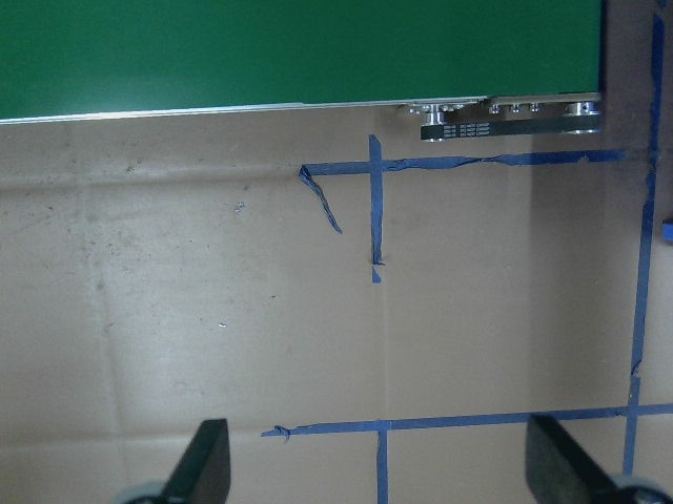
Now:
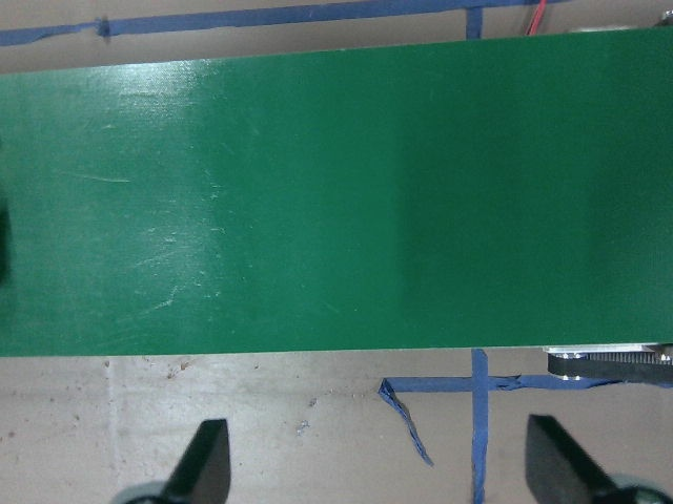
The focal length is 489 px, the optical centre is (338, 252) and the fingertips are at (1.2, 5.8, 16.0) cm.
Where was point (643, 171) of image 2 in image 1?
out of view
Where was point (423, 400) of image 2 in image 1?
[333, 181]
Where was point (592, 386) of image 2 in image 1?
[459, 165]
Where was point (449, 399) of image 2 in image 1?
[353, 179]
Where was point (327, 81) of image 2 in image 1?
out of view
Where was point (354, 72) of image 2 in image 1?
out of view
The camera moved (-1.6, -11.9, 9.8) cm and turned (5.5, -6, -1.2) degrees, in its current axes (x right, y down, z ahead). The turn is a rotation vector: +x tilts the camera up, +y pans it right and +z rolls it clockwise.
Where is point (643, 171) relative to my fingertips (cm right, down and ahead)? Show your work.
Match in image 1: out of view, so can't triangulate
Depth ≈ 23.5 cm
Right of the camera = (x - centre x) * depth / focal length = (643 - 338) * 23.5 / 489 = 14.7 cm
Down from the camera = (y - centre y) * depth / focal length = (171 - 252) * 23.5 / 489 = -3.9 cm
Offset = (right, down, depth) - fingertips = (14.7, -3.9, 23.5) - (1.2, 5.8, 16.0) = (13.5, -9.7, 7.5) cm
Is that point where the fingertips would close? no
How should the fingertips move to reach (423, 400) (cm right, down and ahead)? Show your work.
Match in image 1: (333, 181)
Lens distortion: small
Without the rotation = (333, 181) rotated by (-5.5, 6, 1.2) degrees = (385, 229)
Disparity in y = 229 - 400 = -171 px
Pixels from centre = 229 - 252 = -23 px
Depth = (focal length * move down - pixels from centre * move ahead) / disparity = (489 * (-11.9) - (-23) * 9.8) / (-171) = (-5819.1 - (-225.4)) / (-171) = -5593.7 / (-171) = 32.7 cm
Right of the camera = (x - centre x) * depth / focal length = (423 - 338) * 32.7 / 489 = 5.7 cm
Down from the camera = (y - centre y) * depth / focal length = (400 - 252) * 32.7 / 489 = 9.9 cm
Offset = (right, down, depth) - fingertips = (5.7, 9.9, 32.7) - (1.2, 5.8, 16.0) = (4.5, 4.1, 16.7) cm
Is that point where the fingertips would close? no
